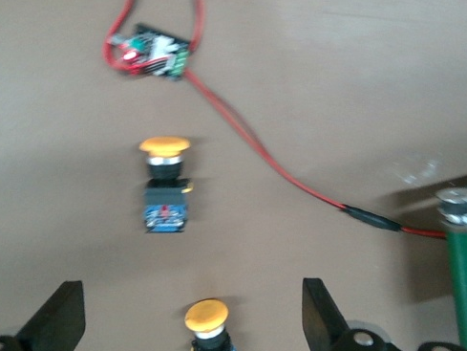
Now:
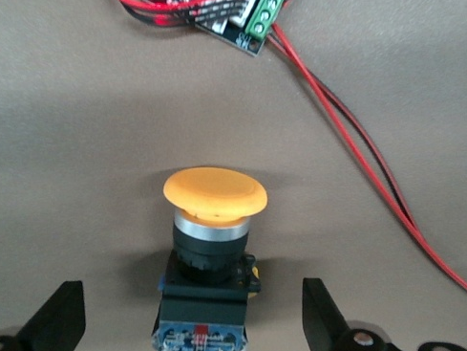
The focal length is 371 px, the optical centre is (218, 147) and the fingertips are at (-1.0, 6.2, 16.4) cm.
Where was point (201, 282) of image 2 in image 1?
[162, 185]
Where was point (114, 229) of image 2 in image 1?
[119, 173]
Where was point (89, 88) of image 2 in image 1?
[101, 105]
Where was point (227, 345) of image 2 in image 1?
[178, 215]
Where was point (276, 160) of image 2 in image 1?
[193, 130]
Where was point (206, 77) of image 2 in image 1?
[155, 95]
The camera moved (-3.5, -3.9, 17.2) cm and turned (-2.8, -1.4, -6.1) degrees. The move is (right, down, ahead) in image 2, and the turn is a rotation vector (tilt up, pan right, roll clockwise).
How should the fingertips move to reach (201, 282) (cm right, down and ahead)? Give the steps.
In image 1: (162, 185)
Lens distortion: small
With the camera's turn undone = (162, 185) rotated by (2.8, 1.4, 6.1) degrees = (169, 161)
Disparity in y = 161 − 282 = -121 px
Pixels from centre = 161 − 147 = 14 px
Depth = (focal length × move down − pixels from centre × move ahead) ÷ disparity = (371 × (-3.9) − 14 × 17.2) ÷ (-121) = (-1446.9 − 240.8) ÷ (-121) = -1687.7 ÷ (-121) = 13.9 cm
Right of the camera = (x − centre x) × depth ÷ focal length = (201 − 218) × 13.9 ÷ 371 = -0.6 cm
Down from the camera = (y − centre y) × depth ÷ focal length = (282 − 147) × 13.9 ÷ 371 = 5.1 cm
From the fingertips = (right, down, depth) − fingertips = (-0.6, 5.1, 13.9) − (-1.0, 6.2, 16.4) = (0.4, -1.1, -2.5) cm
Between the fingers? maybe
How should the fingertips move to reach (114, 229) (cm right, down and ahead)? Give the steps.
In image 1: (119, 173)
Lens distortion: small
With the camera's turn undone = (119, 173) rotated by (2.8, 1.4, 6.1) degrees = (128, 145)
Disparity in y = 145 − 229 = -84 px
Pixels from centre = 145 − 147 = -2 px
Depth = (focal length × move down − pixels from centre × move ahead) ÷ disparity = (371 × (-3.9) − (-2) × 17.2) ÷ (-84) = (-1446.9 − (-34.4)) ÷ (-84) = -1412.5 ÷ (-84) = 16.8 cm
Right of the camera = (x − centre x) × depth ÷ focal length = (114 − 218) × 16.8 ÷ 371 = -4.7 cm
Down from the camera = (y − centre y) × depth ÷ focal length = (229 − 147) × 16.8 ÷ 371 = 3.7 cm
From the fingertips = (right, down, depth) − fingertips = (-4.7, 3.7, 16.8) − (-1.0, 6.2, 16.4) = (-3.7, -2.5, 0.4) cm
Between the fingers? no
